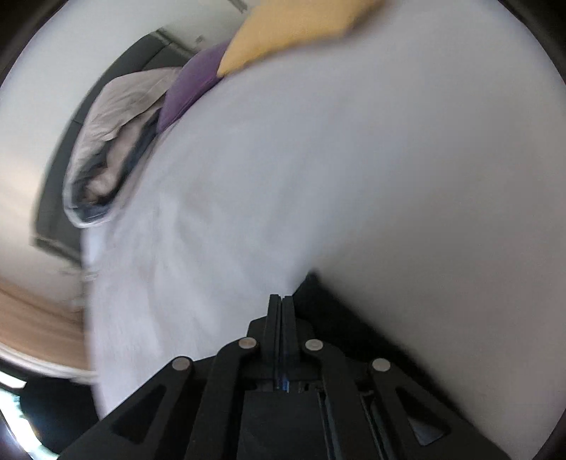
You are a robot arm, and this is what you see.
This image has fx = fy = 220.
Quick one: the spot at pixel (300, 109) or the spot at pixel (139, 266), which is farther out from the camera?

the spot at pixel (139, 266)

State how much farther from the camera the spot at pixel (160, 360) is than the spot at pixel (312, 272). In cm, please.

about 8.4 centimetres

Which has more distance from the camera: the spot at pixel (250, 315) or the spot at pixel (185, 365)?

the spot at pixel (250, 315)

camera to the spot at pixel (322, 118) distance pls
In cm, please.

about 17.7 centimetres

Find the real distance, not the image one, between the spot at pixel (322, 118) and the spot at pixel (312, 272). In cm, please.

about 14.3 centimetres

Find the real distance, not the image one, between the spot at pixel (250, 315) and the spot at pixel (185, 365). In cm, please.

about 9.1 centimetres

